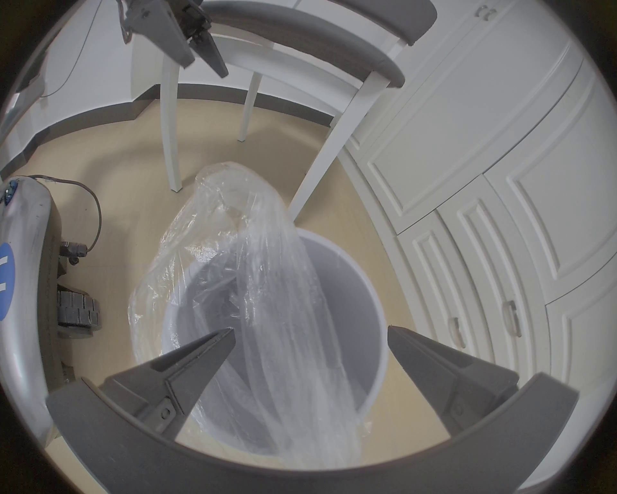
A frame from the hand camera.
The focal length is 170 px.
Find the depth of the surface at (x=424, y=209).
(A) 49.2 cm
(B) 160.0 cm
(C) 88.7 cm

(A)

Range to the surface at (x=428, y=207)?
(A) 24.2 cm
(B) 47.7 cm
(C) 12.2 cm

(B)

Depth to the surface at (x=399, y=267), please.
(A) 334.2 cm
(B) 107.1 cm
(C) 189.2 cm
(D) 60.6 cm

(D)

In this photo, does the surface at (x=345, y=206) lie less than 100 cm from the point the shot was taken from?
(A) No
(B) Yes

(B)

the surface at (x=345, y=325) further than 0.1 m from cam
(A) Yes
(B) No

(A)

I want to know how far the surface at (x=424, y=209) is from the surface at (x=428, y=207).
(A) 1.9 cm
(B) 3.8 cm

(A)

